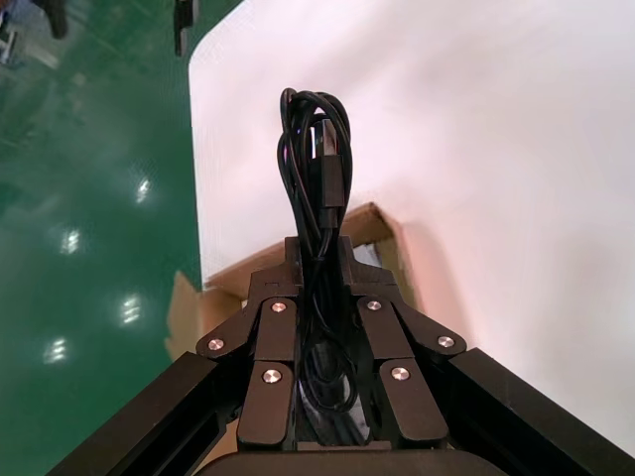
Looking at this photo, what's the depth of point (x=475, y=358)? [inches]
4.0 inches.

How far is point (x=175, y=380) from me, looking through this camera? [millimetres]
93 millimetres.

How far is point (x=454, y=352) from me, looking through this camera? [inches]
4.1 inches.

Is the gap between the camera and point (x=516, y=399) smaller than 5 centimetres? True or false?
False.

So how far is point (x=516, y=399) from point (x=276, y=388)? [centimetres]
4.9 centimetres.

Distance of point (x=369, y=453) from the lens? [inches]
2.8 inches.

